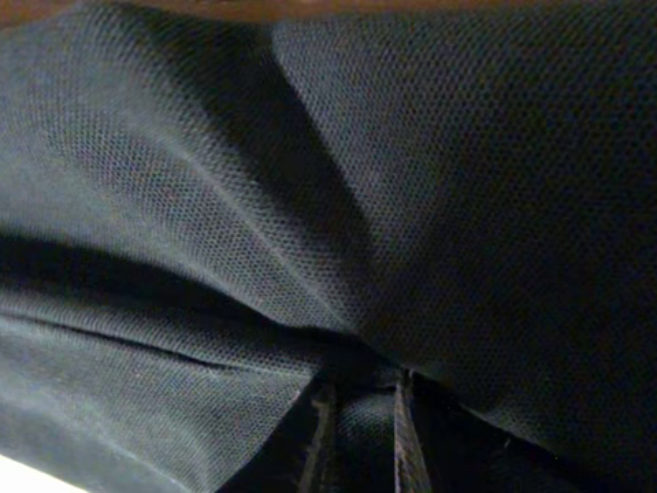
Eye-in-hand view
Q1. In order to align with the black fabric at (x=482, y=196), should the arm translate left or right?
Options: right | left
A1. right

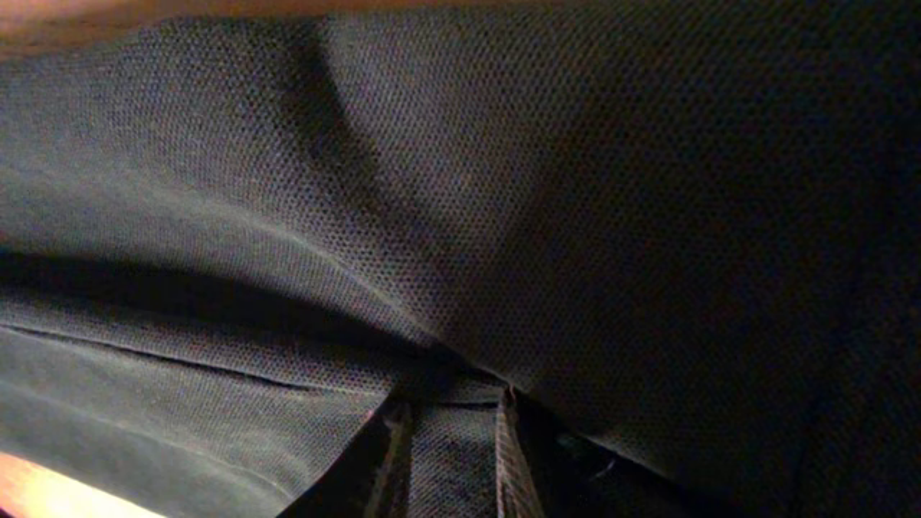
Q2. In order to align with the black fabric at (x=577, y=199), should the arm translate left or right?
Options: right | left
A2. right

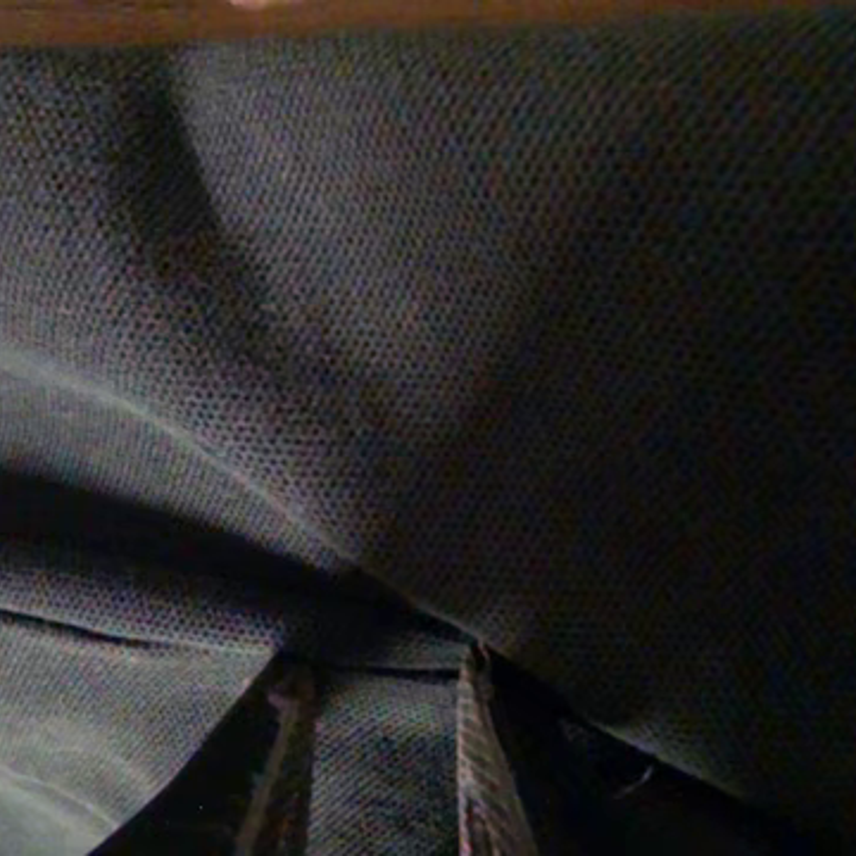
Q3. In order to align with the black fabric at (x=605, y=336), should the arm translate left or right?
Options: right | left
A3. right

